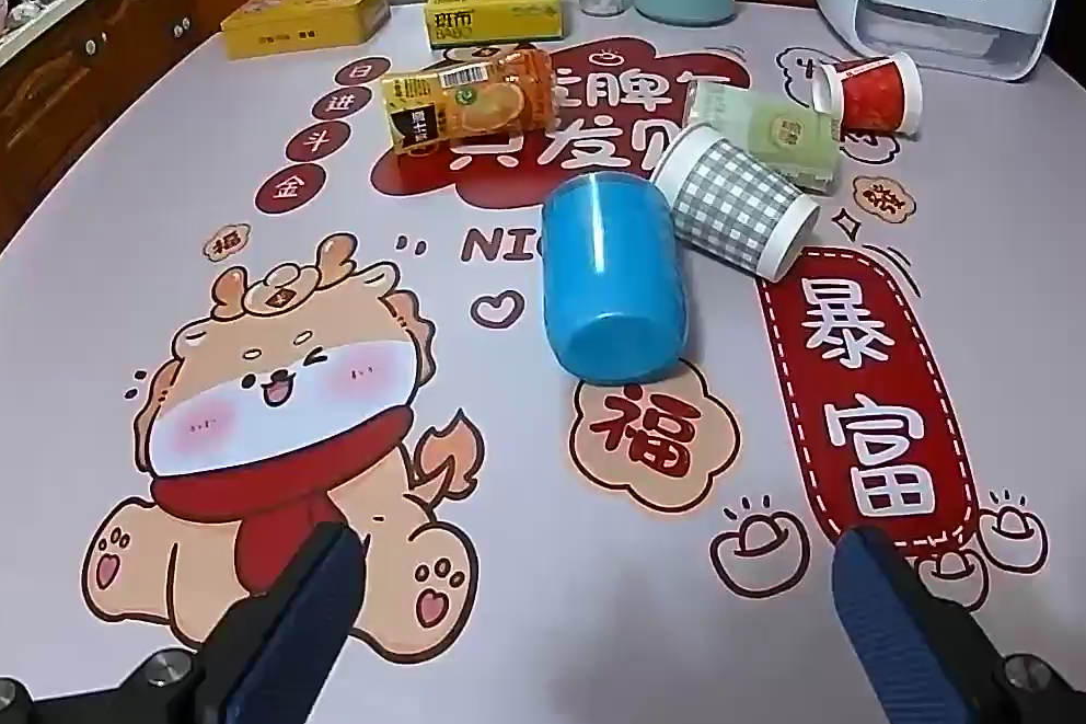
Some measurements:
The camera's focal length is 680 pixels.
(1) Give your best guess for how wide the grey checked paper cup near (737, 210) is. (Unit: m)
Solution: About 0.061 meters, judging by the image.
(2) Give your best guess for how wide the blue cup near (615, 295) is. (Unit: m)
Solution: About 0.066 meters, judging by the image.
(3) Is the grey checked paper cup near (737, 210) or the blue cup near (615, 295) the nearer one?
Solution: The nearer one is the blue cup.
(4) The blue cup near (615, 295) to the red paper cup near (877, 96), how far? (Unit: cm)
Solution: I get 32.6 centimeters.
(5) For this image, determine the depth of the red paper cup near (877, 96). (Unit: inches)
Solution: Approximately 18.7 inches.
